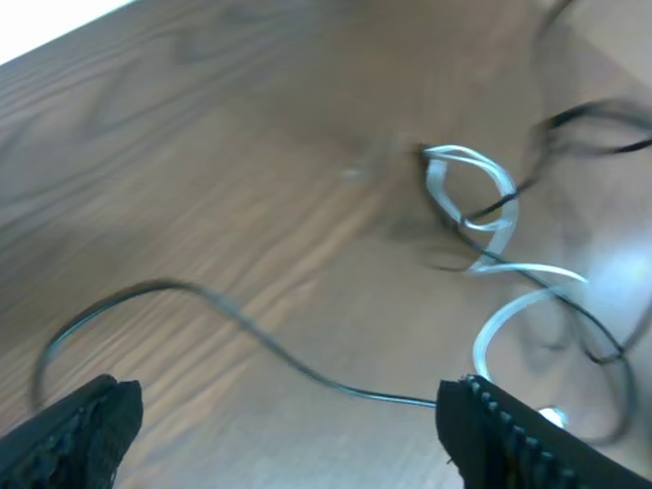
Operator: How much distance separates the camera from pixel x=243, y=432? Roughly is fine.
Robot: About 13 inches.
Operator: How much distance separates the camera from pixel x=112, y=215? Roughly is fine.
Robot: About 14 inches.
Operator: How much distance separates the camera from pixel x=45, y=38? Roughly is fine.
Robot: About 16 inches.
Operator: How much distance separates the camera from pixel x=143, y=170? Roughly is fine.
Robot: About 15 inches.
